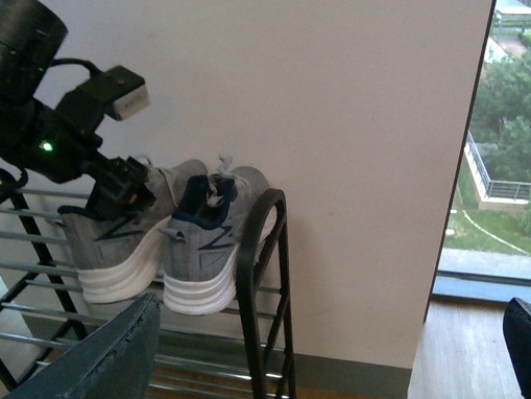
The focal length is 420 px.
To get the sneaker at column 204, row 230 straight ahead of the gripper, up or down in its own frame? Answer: down
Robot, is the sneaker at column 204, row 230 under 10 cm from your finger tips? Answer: no
